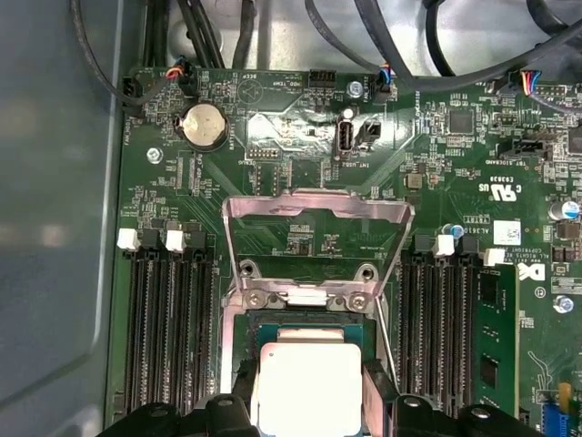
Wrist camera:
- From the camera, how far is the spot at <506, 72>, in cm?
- 16.7 cm.
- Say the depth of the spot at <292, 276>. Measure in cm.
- 16.9 cm.
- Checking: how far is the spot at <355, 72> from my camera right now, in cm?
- 18.6 cm.
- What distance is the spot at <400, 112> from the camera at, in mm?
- 174 mm.
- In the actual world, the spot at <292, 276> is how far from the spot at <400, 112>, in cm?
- 9.4 cm.
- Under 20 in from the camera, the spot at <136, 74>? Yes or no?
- Yes.
